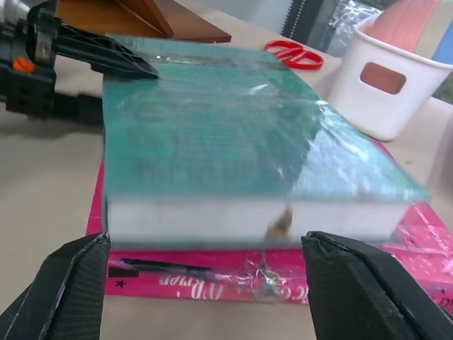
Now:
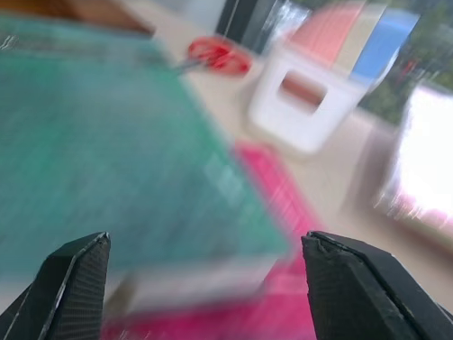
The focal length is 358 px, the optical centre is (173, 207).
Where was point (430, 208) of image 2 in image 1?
out of view
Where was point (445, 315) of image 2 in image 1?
on the gripper
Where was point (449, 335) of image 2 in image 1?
on the gripper
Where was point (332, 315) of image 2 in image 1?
on the gripper
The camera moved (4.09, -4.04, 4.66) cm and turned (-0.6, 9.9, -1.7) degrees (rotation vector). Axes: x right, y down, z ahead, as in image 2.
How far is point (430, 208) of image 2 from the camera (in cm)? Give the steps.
Match in image 1: out of view, so can't triangulate
Estimated depth ≈ 23.7 cm
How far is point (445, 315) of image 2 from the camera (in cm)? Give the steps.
Match in image 1: it moves with the camera, so can't triangulate
Estimated depth ≈ 6.0 cm
